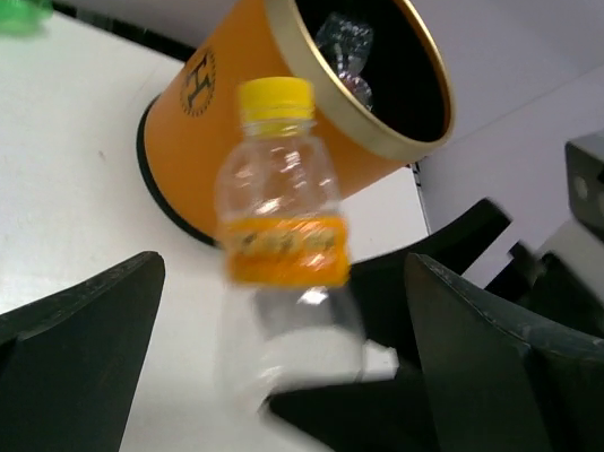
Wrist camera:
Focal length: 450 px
[request] Which one is farther, camera-wise: the point at x=117, y=31 or the point at x=446, y=298?
[reply] Comparing the point at x=446, y=298 and the point at x=117, y=31, the more distant object is the point at x=117, y=31.
[request] Determine the distance from the point at x=114, y=86 to the point at x=165, y=11. (in inches)
[reply] Going straight from the point at x=114, y=86 to the point at x=165, y=11 covers 5.2 inches.
[request] Estimate how far from the lens the point at x=253, y=448 is. (in inches)
[reply] The depth of the point at x=253, y=448 is 18.3 inches.
[request] Find the depth of the point at x=594, y=68. (in inches)
[reply] The camera's distance to the point at x=594, y=68 comes out to 28.1 inches.
[request] Please estimate how far the point at x=117, y=31 lies from the point at x=253, y=448. (in inches)
[reply] The 3D distance between the point at x=117, y=31 and the point at x=253, y=448 comes to 20.5 inches.
